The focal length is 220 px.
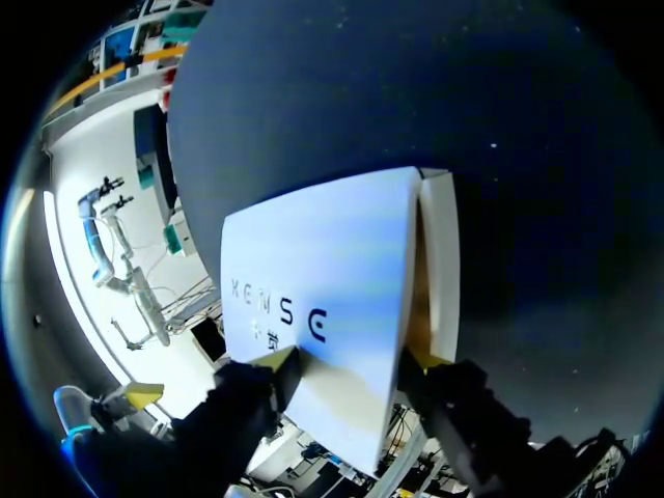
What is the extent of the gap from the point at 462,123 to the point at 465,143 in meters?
0.010

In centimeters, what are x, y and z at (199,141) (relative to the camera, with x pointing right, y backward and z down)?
(-24.7, -25.7, -20.8)

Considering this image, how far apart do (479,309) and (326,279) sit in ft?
0.309

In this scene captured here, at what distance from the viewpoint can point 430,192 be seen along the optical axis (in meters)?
0.076

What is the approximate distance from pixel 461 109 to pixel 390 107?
3.8cm

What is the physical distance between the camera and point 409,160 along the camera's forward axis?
102 millimetres

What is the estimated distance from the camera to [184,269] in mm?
2429

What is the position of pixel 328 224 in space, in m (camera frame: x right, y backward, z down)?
(-0.009, -0.102, -0.020)

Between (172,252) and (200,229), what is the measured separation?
235.5cm

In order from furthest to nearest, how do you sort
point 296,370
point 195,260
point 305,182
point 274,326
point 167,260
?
point 195,260, point 167,260, point 305,182, point 274,326, point 296,370

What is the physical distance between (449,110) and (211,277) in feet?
2.330

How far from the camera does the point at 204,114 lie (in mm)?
214

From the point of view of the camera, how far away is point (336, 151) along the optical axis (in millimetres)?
127

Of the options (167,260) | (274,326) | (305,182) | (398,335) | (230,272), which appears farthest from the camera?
(167,260)

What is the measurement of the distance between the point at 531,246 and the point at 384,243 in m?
0.078

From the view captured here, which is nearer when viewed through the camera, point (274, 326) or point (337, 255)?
point (337, 255)

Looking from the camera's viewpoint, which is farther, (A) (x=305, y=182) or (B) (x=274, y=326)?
(A) (x=305, y=182)

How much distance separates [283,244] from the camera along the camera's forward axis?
12.2 centimetres

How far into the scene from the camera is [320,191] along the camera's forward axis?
4.23 inches

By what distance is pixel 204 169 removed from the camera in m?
0.283

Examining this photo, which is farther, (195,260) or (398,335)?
(195,260)

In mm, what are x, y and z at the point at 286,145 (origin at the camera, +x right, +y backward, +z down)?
(-48, -150, -96)

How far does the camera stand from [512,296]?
3.78 inches
